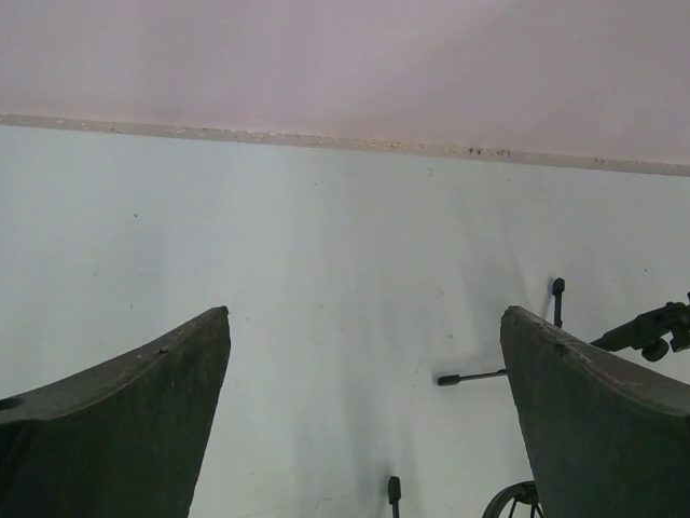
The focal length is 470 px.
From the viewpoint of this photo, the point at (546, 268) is 56.9 cm away.
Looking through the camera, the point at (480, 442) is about 45.5 cm away.
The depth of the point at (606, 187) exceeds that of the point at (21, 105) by 13.8 cm.
